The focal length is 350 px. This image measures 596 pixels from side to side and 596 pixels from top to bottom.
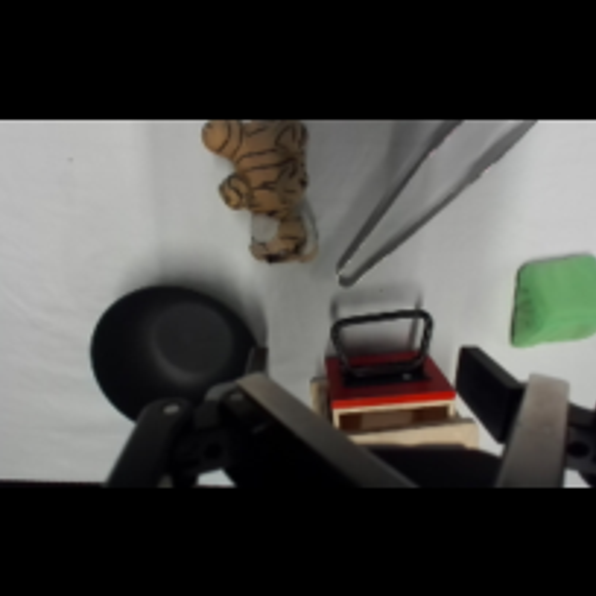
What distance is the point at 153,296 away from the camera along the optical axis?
0.347 meters

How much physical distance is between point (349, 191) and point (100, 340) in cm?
28.6

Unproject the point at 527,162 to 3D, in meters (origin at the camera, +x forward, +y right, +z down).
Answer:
(0.351, 0.223, -0.133)

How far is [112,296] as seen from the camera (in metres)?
0.387

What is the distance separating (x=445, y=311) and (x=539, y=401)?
1.034 ft

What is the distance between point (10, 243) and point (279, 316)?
0.292m

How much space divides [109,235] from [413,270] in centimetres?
32.2

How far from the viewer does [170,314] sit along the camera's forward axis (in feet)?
1.267

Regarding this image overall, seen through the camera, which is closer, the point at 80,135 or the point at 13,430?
the point at 80,135

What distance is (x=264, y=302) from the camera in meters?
0.391

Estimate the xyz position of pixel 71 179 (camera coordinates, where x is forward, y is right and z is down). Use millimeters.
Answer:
(349, -223, -117)

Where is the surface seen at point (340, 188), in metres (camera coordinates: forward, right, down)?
(0.356, 0.042, -0.109)

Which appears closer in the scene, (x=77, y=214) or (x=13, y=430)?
(x=77, y=214)

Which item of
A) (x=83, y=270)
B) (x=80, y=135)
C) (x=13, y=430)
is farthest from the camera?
(x=13, y=430)

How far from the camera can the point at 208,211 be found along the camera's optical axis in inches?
14.20

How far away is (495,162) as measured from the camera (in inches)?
13.82

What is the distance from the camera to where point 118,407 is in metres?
0.366

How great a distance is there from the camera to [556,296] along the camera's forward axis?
1.123ft

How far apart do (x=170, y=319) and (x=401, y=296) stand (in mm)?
256

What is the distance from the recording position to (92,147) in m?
0.340

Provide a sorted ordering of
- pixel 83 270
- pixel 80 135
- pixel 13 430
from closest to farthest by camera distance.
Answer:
1. pixel 80 135
2. pixel 83 270
3. pixel 13 430

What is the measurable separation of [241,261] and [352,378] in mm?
171

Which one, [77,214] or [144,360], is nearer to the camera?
[77,214]
